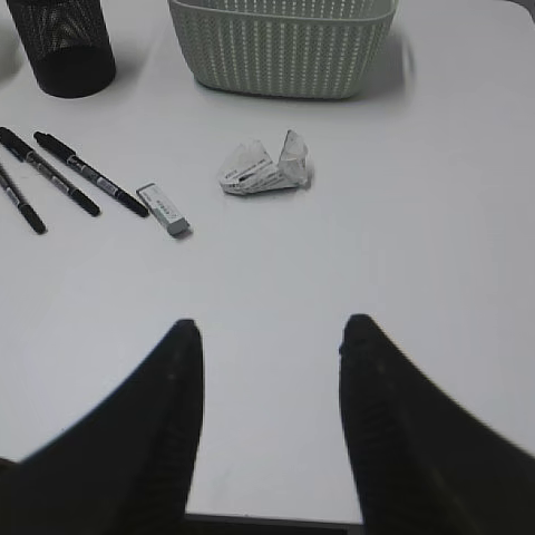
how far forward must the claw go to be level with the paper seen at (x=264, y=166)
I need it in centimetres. 31.8 centimetres
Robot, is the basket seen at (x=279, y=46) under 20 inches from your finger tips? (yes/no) yes
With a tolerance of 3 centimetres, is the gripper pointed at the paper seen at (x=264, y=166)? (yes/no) no
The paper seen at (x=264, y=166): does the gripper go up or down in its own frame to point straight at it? down
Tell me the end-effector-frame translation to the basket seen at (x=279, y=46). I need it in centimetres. right: 1.0 centimetres / up: 3.7 centimetres / forward: 38.7 centimetres
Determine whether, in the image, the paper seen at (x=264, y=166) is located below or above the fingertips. above
